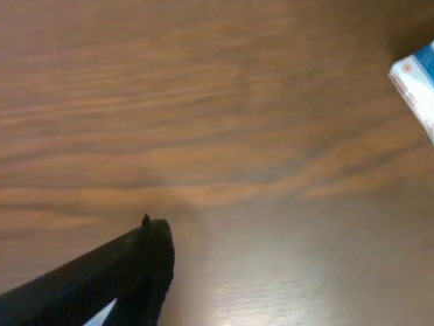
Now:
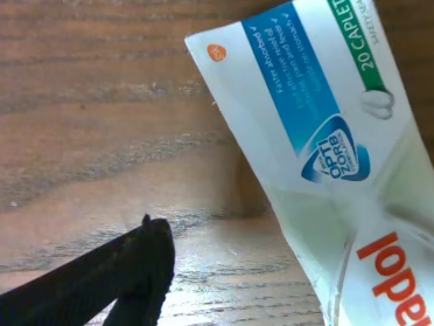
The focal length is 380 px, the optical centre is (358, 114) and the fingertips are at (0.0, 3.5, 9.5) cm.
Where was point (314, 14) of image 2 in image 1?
out of view
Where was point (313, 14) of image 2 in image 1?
out of view
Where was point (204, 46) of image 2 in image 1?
[401, 66]
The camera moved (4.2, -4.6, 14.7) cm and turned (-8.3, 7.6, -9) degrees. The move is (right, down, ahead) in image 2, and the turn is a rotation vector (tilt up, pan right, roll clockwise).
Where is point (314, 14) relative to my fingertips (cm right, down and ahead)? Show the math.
Match in image 1: out of view, so can't triangulate
Depth ≈ 10.6 cm
Right of the camera = (x − centre x) × depth / focal length = (314 − 358) × 10.6 / 380 = -1.2 cm
Down from the camera = (y − centre y) × depth / focal length = (14 − 114) × 10.6 / 380 = -2.8 cm
From the fingertips = (right, down, depth) − fingertips = (-1.2, -2.8, 10.6) − (0.0, 3.5, 9.5) = (-1.2, -6.3, 1.1) cm
Is that point where the fingertips would close? no
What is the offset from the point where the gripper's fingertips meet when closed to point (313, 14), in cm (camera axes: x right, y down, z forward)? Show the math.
Match in image 1: out of view, so can't triangulate
Depth ≈ 10.6 cm
Right of the camera = (x − centre x) × depth / focal length = (313 − 358) × 10.6 / 380 = -1.3 cm
Down from the camera = (y − centre y) × depth / focal length = (14 − 114) × 10.6 / 380 = -2.8 cm
From the fingertips = (right, down, depth) − fingertips = (-1.3, -2.8, 10.6) − (0.0, 3.5, 9.5) = (-1.3, -6.3, 1.1) cm
Is that point where the fingertips would close? no
